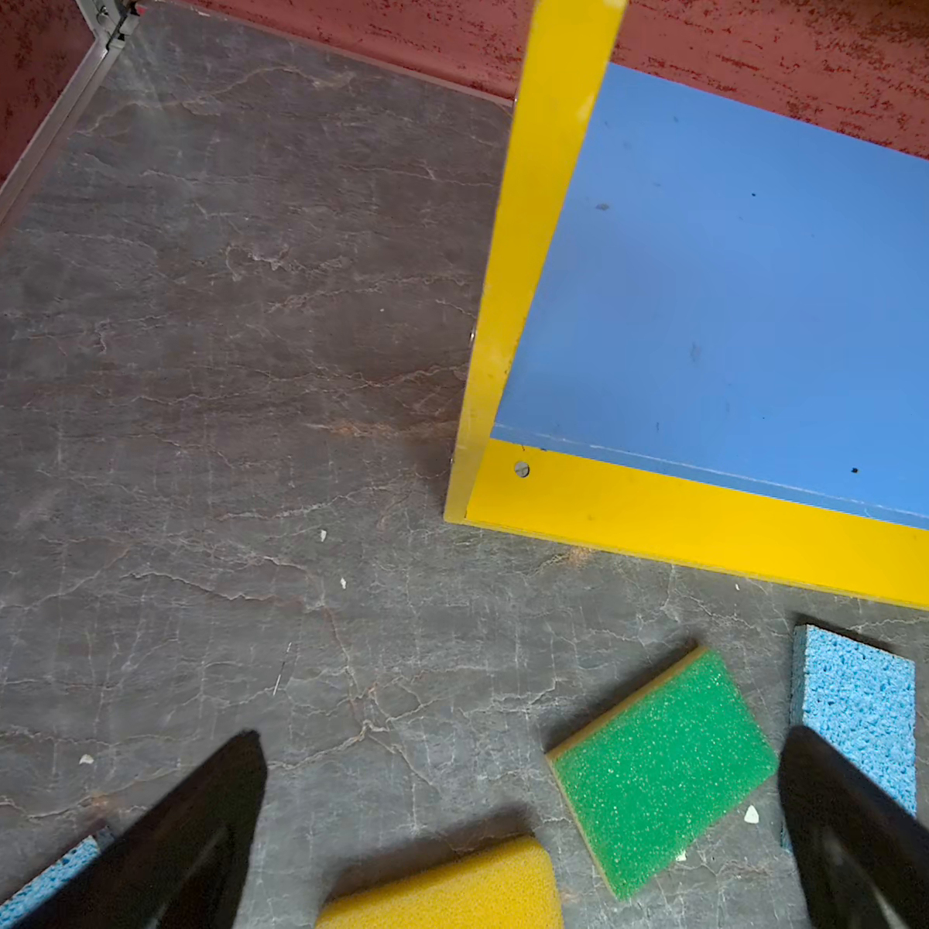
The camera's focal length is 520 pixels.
**Fingertip proximity: the yellow sponge at pixel (493,888) or the half-hidden blue sponge at pixel (849,682)?**
yellow sponge

**How big is the sideways gap from the hand to the green sponge at pixel (674,756), and which way (mm)?**
right: 86

**Would the gripper still be short of the green sponge at pixel (674,756) after advancing 300 mm in the direction it points?**
No

